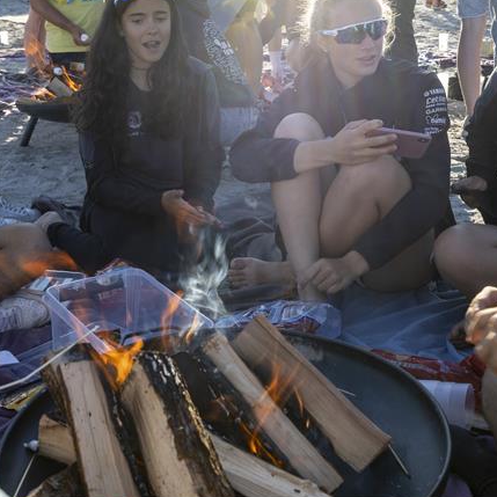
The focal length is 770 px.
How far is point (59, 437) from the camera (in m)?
1.807
